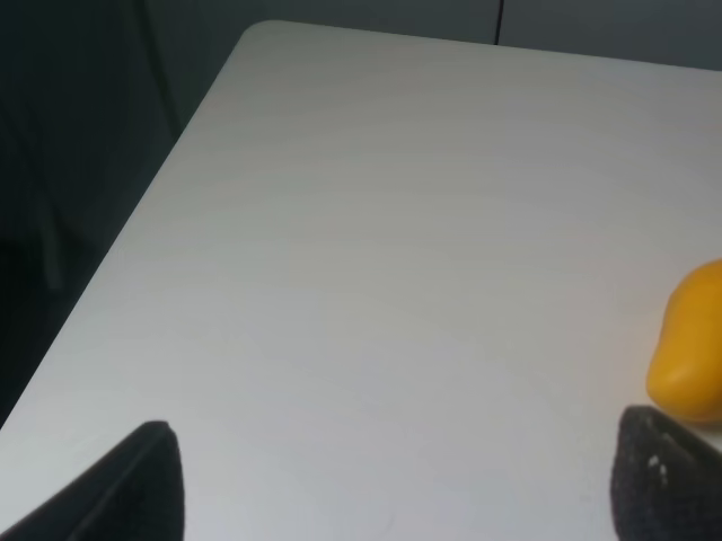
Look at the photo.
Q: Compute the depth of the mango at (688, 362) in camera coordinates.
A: 35.3 cm
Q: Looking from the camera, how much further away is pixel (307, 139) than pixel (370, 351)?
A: 13.2 cm
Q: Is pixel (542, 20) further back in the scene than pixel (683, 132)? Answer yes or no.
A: yes
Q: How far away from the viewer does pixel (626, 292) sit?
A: 43.9 cm
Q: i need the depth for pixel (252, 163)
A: 51.5 cm
